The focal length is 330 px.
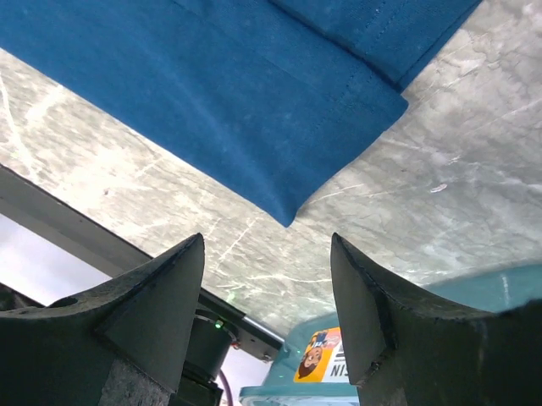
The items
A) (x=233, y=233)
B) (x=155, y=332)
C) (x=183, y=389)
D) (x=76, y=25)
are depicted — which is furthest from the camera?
(x=183, y=389)

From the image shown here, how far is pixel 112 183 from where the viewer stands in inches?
11.10

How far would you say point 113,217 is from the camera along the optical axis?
12.85 inches

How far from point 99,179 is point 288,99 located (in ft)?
0.66

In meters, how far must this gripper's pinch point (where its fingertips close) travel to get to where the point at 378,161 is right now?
0.08

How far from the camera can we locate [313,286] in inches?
11.45

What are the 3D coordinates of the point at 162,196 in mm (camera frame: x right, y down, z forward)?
(-94, -4, 271)

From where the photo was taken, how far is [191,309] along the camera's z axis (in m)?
0.13

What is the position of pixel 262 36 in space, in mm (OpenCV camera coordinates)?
(-6, -72, 145)

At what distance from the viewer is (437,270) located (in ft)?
0.73

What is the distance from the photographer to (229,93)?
0.17m

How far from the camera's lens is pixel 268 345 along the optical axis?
1.367 ft

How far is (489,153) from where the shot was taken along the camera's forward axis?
154mm

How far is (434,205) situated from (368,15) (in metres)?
0.11

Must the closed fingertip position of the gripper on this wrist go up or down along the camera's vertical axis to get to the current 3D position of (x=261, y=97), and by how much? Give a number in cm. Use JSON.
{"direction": "up", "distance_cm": 7.1}

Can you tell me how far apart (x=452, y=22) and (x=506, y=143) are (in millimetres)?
61

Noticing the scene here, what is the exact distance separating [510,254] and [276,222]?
147 millimetres

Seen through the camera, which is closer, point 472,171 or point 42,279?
point 472,171

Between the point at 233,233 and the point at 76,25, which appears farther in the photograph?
the point at 233,233

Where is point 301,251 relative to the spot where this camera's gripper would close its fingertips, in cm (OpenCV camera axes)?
(2.4, 2.1, 11.1)

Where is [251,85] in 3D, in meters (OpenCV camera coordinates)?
(-0.013, -0.058, 0.165)

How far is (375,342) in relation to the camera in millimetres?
78

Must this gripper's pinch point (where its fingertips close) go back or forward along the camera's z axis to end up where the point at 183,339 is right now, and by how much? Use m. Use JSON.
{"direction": "back", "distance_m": 0.033}

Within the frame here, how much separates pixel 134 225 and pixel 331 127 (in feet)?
0.78

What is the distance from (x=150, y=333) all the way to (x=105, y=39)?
16.0cm

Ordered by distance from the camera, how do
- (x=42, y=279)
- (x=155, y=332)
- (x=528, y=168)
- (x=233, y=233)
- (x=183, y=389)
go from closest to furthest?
1. (x=155, y=332)
2. (x=528, y=168)
3. (x=233, y=233)
4. (x=183, y=389)
5. (x=42, y=279)

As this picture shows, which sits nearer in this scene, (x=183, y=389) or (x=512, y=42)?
(x=512, y=42)
